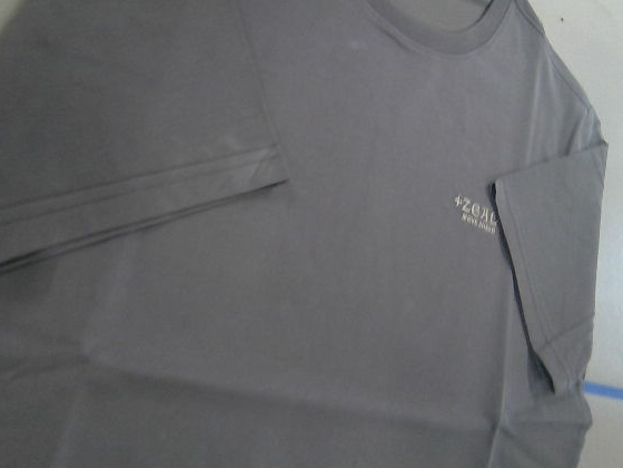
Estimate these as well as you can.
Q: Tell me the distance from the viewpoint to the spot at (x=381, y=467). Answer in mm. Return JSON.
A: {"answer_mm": 325}
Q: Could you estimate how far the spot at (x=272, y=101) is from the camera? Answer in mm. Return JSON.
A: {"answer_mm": 305}
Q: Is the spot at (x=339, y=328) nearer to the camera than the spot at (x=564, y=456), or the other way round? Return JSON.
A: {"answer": "spot at (x=339, y=328)"}
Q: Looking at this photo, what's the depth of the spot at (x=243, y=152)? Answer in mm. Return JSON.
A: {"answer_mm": 292}
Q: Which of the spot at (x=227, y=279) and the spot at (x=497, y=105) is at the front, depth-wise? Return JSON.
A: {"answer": "spot at (x=227, y=279)"}
